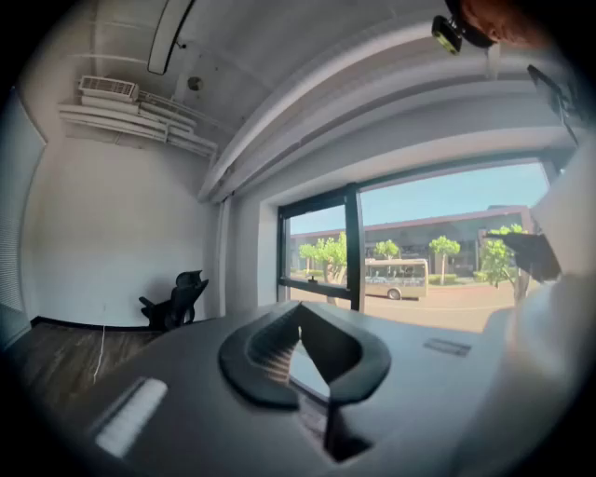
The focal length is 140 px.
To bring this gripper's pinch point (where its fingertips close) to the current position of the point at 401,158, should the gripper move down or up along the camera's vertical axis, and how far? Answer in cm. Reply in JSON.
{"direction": "up", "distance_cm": 49.4}

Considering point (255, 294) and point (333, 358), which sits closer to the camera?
point (333, 358)

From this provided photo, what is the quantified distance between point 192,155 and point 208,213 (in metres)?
0.936

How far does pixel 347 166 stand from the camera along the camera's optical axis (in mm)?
771

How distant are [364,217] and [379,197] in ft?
0.611

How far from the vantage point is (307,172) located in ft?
3.171

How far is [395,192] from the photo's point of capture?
0.847 m

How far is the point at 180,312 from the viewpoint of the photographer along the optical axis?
0.955 m

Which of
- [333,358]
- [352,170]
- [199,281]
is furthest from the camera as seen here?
[199,281]

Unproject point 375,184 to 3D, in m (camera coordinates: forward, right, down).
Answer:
(0.876, 0.542, -0.356)

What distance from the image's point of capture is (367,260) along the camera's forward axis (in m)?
0.914

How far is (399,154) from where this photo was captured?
599 millimetres

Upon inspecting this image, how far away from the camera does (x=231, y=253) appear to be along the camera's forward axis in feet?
5.692

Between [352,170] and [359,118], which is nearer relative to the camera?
[359,118]

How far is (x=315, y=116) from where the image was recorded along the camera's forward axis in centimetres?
61.1

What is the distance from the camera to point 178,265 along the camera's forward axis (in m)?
1.490

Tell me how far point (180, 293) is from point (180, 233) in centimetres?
98.6

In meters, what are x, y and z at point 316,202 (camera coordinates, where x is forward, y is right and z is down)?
(1.203, 0.159, -0.292)

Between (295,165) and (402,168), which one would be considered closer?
(402,168)

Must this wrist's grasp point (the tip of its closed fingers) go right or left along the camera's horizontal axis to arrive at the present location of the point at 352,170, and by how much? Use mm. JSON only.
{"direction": "right", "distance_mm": 340}

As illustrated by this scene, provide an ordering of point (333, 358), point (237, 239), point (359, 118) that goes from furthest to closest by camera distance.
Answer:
point (237, 239)
point (359, 118)
point (333, 358)

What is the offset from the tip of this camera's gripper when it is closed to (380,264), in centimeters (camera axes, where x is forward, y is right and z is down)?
(74.6, 54.5, 13.6)

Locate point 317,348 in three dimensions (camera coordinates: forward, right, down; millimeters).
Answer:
(81, 13, 78)

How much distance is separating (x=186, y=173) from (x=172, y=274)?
1.387 m

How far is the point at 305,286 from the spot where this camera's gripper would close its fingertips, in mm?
1132

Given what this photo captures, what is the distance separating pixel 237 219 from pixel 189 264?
2.996ft

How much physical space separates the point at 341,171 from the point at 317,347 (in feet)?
3.095
